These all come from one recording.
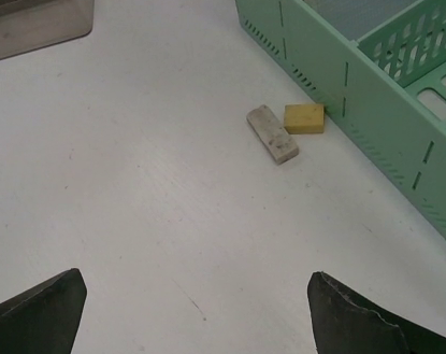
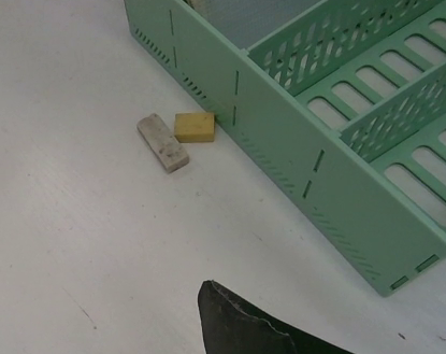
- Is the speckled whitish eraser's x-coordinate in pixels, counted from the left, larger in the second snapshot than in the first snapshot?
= no
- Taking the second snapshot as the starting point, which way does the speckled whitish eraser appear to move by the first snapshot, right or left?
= right
